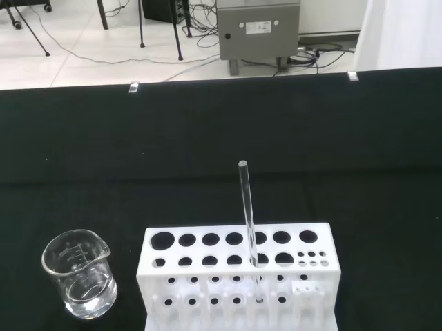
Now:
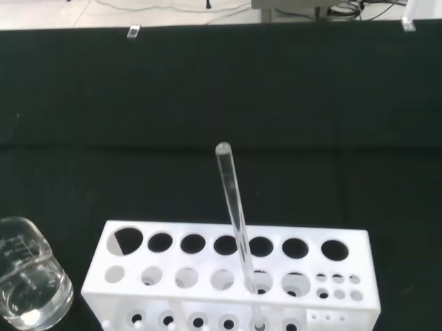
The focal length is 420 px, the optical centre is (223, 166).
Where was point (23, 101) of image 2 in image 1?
[49, 148]
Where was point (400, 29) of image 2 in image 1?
[347, 79]
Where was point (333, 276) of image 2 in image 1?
[308, 253]
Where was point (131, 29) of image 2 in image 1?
[131, 86]
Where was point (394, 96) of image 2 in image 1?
[345, 132]
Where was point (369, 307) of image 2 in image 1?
[333, 269]
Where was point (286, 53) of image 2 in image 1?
[260, 101]
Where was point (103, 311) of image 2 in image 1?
[149, 291]
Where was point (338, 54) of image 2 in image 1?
[300, 101]
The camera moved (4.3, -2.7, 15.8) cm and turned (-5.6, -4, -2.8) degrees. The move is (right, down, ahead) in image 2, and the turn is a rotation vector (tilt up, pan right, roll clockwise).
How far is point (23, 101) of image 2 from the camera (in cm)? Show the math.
Match in image 1: (49, 148)
Lens distortion: small
Corrected for the turn = (49, 148) rotated by (5.6, 4, 2.8) degrees = (83, 100)
Shift in x = 83 - 23 = 60 px
Pixels from centre = 83 - 223 = -140 px
Depth = (focal length * move right - pixels from centre * move ahead) / shift = (420 * 4.3 - (-140) * 15.8) / 60 = (1806 - (-2212)) / 60 = 4018 / 60 = 67.0 cm
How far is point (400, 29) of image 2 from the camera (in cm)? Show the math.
Match in image 1: (347, 79)
Lens distortion: small
Corrected for the turn = (347, 79) rotated by (5.6, 4, 2.8) degrees = (389, 40)
Shift in x = 389 - 400 = -11 px
Pixels from centre = 389 - 223 = 166 px
Depth = (focal length * move right - pixels from centre * move ahead) / shift = (420 * 4.3 - 166 * 15.8) / (-11) = (1806 - 2622.8) / (-11) = -816.8 / (-11) = 74.3 cm
